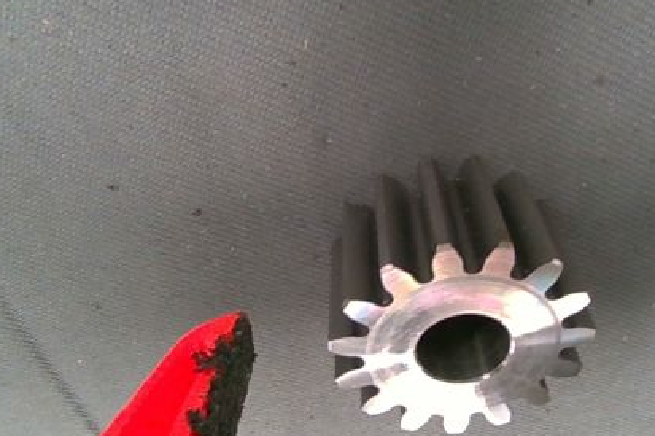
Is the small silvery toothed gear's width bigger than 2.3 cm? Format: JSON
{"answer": true}
